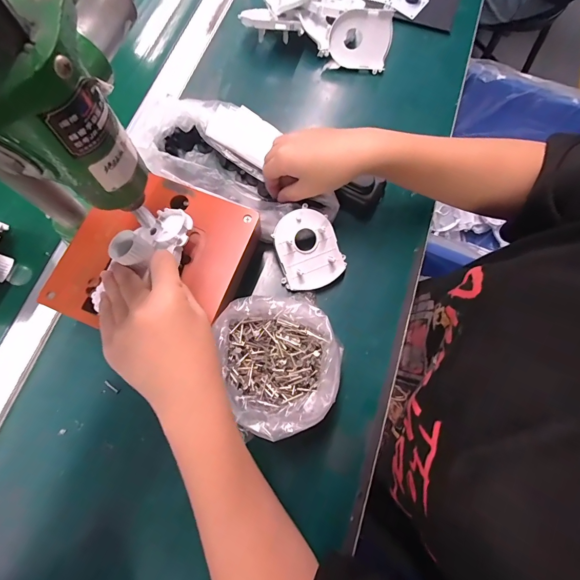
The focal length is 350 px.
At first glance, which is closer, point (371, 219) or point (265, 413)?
point (265, 413)

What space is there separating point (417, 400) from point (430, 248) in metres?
0.364

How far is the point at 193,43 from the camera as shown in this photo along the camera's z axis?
1.504 feet

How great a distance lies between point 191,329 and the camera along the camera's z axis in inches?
9.54

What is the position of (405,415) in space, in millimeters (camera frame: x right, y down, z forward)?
(91, 98, 284)

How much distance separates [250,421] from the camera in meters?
0.276

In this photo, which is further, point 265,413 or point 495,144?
point 495,144

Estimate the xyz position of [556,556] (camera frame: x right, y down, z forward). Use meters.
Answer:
(0.128, 0.127, 0.181)

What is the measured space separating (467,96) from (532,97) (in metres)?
0.109

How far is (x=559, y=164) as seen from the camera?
1.015 feet

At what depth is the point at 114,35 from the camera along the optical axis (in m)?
0.185

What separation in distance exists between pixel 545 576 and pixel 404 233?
0.311 m

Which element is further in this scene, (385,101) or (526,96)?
(526,96)

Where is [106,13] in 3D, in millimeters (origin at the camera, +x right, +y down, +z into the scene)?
(-103, -154, 178)

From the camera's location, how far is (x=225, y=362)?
292mm

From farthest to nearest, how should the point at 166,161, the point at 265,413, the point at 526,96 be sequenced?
the point at 526,96, the point at 166,161, the point at 265,413

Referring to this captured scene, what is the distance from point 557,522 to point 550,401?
0.189ft

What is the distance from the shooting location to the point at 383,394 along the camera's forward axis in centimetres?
35.5

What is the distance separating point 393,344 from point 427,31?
0.439 meters

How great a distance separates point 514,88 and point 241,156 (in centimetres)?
59.0

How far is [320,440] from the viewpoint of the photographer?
0.345 metres

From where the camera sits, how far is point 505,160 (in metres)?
0.324

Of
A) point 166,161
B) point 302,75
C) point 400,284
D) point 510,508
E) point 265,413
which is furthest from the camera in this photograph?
point 302,75
